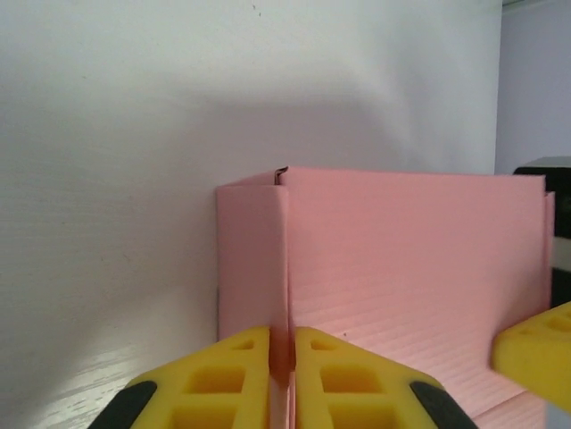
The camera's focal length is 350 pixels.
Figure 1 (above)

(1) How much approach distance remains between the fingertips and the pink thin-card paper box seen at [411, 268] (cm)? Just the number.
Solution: 2.9
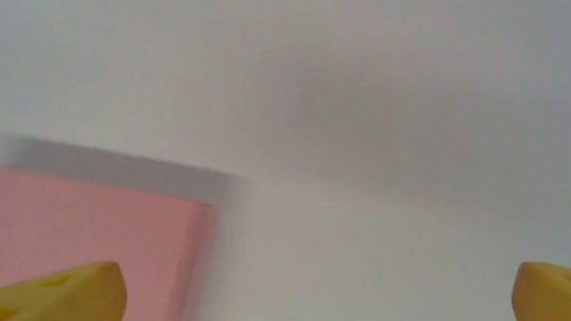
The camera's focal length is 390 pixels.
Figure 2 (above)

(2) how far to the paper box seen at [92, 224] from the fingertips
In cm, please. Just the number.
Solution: 23.1
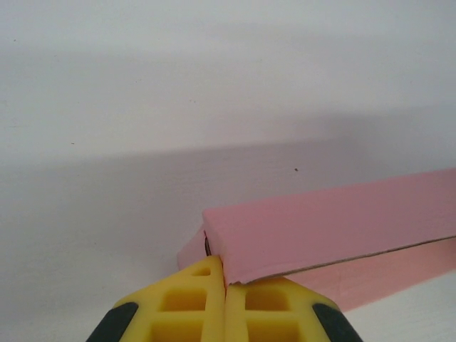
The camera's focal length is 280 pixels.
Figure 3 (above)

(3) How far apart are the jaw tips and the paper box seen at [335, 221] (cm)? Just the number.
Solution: 4.4
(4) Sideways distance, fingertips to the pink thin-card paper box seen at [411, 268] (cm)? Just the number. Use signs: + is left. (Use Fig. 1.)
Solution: -4.0
